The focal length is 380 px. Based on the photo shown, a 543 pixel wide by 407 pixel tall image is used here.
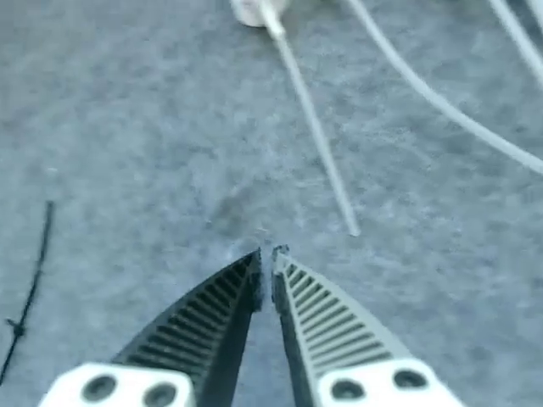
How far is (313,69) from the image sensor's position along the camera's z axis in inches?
6.31

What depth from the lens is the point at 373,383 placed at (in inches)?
2.90

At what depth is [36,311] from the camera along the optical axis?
0.699 ft

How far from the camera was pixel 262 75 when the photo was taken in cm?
17.0

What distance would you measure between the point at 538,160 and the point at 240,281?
0.101 meters

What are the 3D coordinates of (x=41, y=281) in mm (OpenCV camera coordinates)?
(-127, 45, 215)

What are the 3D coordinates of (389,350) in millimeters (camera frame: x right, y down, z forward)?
(26, 33, 85)

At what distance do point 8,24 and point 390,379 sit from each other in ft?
1.029

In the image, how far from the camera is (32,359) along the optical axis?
209mm

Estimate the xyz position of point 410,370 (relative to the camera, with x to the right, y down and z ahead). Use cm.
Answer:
(2.8, 3.4, 7.7)

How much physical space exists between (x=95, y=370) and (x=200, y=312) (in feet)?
0.096

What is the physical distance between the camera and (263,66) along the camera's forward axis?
0.171m

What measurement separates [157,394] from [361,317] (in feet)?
0.162

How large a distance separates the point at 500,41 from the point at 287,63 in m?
0.079

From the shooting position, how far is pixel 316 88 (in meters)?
0.159

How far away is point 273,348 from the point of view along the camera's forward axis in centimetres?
15.5

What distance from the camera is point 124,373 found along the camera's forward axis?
3.00 inches
